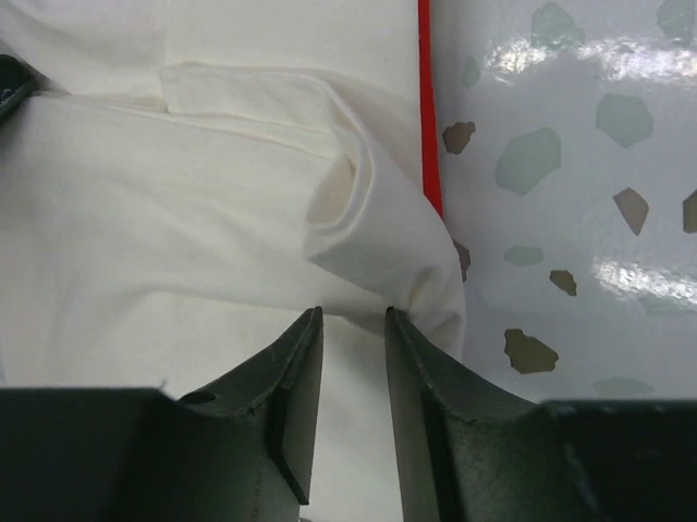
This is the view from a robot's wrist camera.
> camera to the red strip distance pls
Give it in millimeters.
134 mm
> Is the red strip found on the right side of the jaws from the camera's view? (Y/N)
Y
